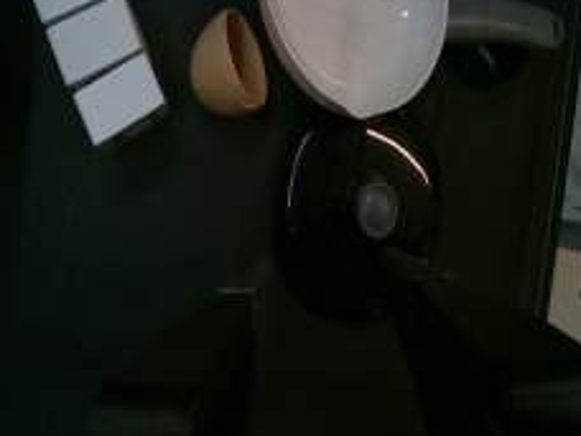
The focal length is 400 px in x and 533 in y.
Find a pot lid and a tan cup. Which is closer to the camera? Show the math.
Pot lid: at (365, 210), depth ≈ 22.4 cm
Tan cup: at (222, 62), depth ≈ 18.6 cm
Comparison: 18.6 < 22.4
Closer: tan cup
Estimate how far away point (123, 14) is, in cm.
17.4
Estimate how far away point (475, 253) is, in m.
0.28
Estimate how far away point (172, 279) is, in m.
0.23
